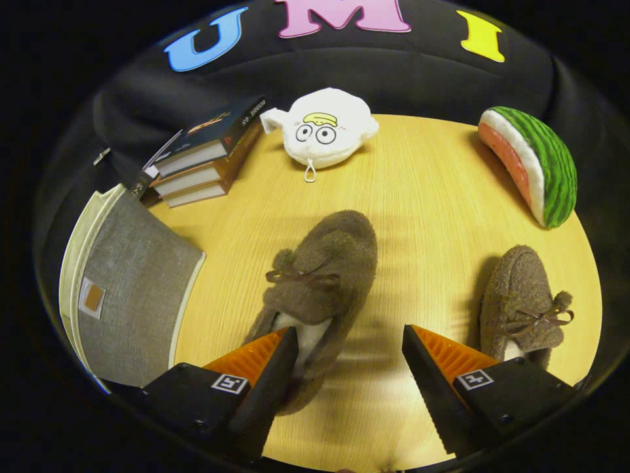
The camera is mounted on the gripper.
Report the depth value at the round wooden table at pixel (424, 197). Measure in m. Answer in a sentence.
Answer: From the lens, the round wooden table at pixel (424, 197) is about 0.278 meters away.
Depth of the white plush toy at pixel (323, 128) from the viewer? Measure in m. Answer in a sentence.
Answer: The distance between the lens and the white plush toy at pixel (323, 128) is 0.292 meters.
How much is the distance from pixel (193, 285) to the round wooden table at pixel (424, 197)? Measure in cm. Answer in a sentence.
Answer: A straight line from pixel (193, 285) to the round wooden table at pixel (424, 197) would be 37.4 centimeters long.
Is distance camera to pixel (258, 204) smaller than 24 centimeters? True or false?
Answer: False.
